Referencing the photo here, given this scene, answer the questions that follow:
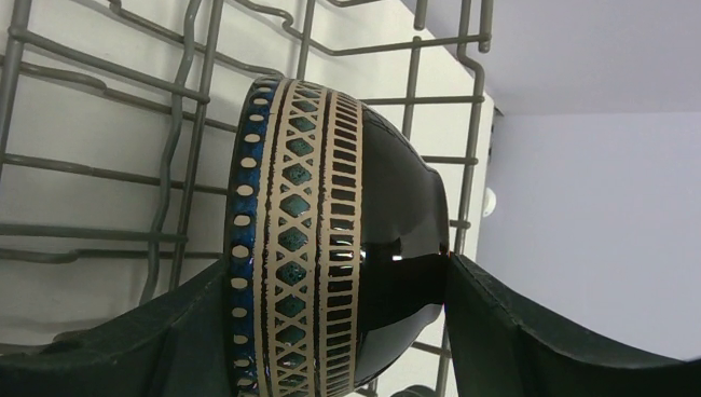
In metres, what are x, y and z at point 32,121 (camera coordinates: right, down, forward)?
(-0.101, -0.025, 0.148)

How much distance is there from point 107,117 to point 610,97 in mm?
501

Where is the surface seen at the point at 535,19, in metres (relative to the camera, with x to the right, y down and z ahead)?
(0.149, -0.143, 0.371)

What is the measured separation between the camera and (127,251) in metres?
0.178

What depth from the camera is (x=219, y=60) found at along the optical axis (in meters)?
0.206

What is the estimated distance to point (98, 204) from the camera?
16.8cm

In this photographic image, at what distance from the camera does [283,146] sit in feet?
0.377

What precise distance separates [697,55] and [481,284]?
403mm

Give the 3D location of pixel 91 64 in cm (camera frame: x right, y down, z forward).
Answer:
(-8.9, -4.6, 15.9)

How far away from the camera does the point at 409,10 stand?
1.156 feet

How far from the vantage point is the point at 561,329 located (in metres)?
0.079

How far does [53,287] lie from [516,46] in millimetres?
399

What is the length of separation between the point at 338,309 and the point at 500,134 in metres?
0.537

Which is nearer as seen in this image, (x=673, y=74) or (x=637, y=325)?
(x=673, y=74)

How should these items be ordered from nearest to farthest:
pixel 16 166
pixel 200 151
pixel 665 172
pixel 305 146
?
pixel 305 146, pixel 16 166, pixel 200 151, pixel 665 172

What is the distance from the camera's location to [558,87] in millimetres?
495

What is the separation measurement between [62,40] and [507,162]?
0.526 m

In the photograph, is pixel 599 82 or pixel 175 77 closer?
pixel 175 77

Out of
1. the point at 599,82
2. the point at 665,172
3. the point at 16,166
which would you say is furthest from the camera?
the point at 665,172

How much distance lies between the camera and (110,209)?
0.171m

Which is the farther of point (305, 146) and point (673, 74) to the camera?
point (673, 74)

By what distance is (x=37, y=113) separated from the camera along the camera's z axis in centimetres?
14.9
